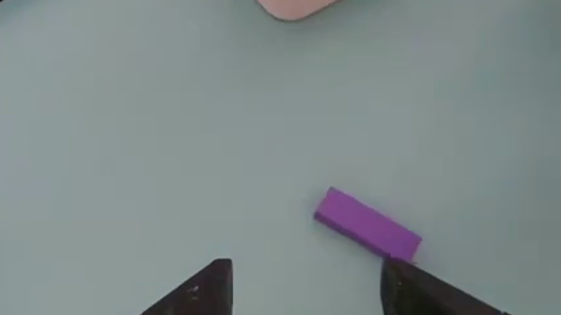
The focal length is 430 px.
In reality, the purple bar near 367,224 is 2.8 cm wide.
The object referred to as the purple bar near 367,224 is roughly 7.6 cm long.
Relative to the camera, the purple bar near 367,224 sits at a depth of 30.9 cm.
